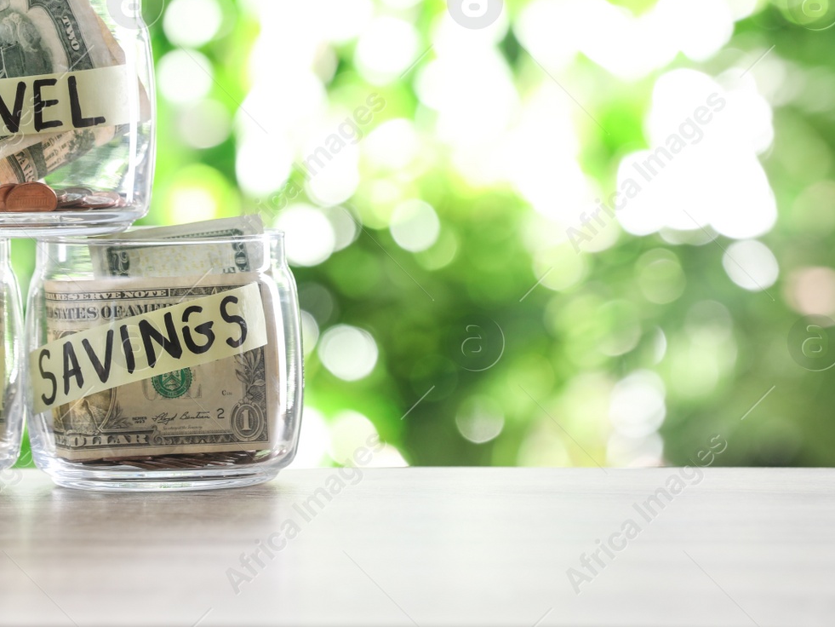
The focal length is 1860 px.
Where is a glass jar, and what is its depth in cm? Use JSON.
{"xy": [162, 361], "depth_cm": 68.8}
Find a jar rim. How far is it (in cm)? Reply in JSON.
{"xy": [162, 243], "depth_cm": 70.1}
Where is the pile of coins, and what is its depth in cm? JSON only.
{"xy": [14, 201], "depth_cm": 69.9}
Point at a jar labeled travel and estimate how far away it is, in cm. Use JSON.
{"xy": [16, 102], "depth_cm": 70.0}
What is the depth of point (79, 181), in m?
0.720
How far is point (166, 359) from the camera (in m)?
0.688
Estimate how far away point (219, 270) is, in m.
0.703
